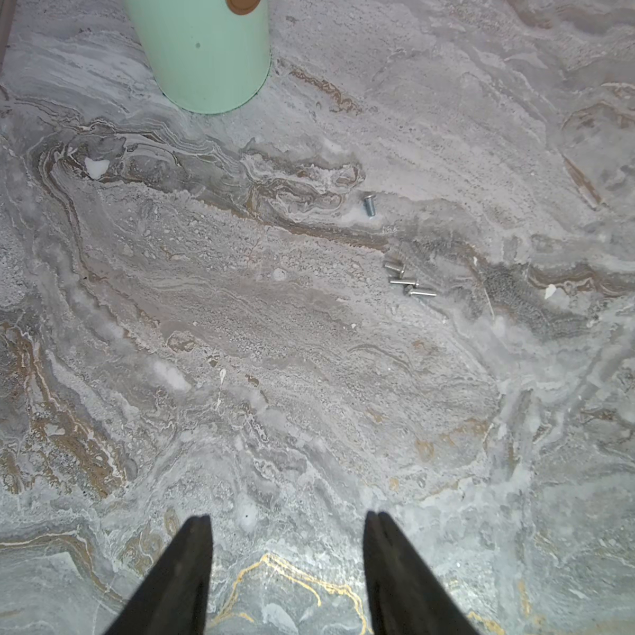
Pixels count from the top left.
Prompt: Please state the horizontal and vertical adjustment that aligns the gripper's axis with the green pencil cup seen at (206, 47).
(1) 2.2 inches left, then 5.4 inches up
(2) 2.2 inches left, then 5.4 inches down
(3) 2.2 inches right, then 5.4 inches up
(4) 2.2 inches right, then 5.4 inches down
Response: (1) 2.2 inches left, then 5.4 inches up

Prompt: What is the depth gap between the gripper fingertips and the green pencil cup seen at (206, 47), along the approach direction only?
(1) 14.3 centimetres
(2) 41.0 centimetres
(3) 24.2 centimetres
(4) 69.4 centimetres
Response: (3) 24.2 centimetres

